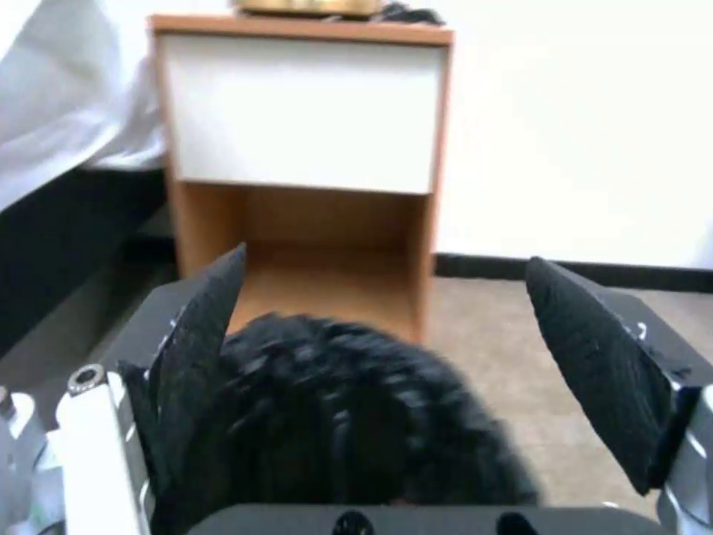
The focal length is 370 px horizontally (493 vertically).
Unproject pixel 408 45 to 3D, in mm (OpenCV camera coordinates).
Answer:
(63, -203, 445)

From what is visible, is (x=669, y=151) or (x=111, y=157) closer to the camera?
(x=111, y=157)

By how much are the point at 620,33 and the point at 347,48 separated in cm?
64.9

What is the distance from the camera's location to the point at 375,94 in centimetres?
46.9

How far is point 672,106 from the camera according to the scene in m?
0.801

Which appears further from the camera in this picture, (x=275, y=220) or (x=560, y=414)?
(x=275, y=220)

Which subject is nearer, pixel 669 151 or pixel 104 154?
pixel 104 154

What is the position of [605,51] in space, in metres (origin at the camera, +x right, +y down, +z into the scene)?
(0.519, -0.338, 0.755)

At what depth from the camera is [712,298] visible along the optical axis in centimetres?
93.3

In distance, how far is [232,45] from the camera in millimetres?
438

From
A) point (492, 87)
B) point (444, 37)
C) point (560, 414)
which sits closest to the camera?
point (444, 37)

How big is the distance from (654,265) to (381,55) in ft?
3.014

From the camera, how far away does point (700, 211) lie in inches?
35.26

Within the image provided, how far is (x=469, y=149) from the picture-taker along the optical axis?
0.820 metres

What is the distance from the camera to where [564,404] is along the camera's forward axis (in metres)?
0.654

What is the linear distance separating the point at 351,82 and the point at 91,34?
1.056 feet

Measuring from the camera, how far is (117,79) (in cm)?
45.3

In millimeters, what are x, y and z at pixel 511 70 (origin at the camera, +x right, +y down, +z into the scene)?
(325, -310, 761)

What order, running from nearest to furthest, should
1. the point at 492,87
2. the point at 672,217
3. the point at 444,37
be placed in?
the point at 444,37 → the point at 492,87 → the point at 672,217

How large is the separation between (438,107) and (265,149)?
0.765 ft

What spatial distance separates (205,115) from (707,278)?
122.4cm

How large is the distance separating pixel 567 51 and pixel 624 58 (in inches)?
4.97

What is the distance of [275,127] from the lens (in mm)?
478
